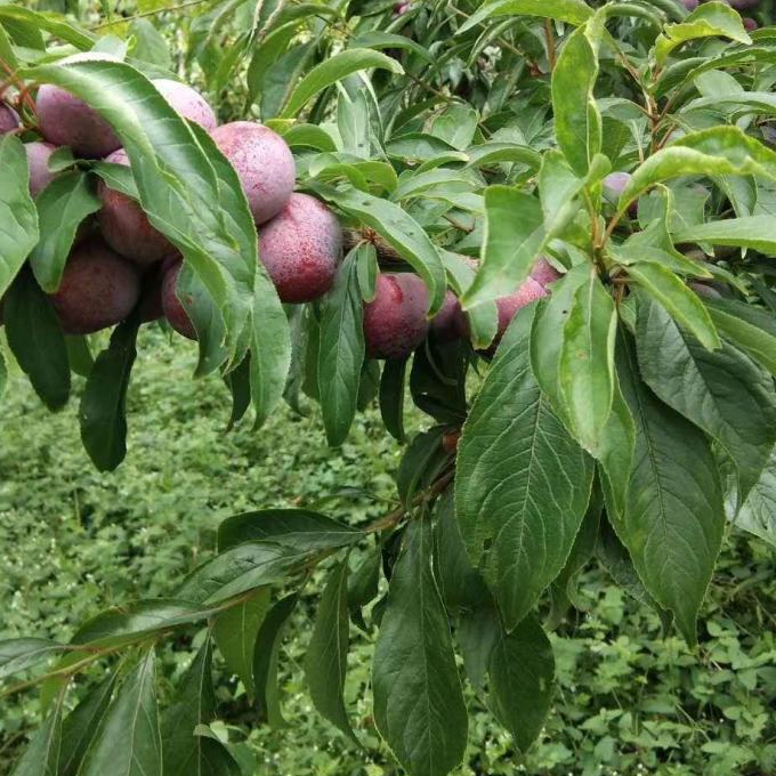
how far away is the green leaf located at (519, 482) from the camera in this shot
566 mm
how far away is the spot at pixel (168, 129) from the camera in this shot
512 mm
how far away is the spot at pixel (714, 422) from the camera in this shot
568 mm
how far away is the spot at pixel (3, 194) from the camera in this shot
519 mm
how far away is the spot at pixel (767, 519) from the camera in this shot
595 mm
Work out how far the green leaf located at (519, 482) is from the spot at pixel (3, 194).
219 mm
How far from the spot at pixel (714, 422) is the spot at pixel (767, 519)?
57 mm
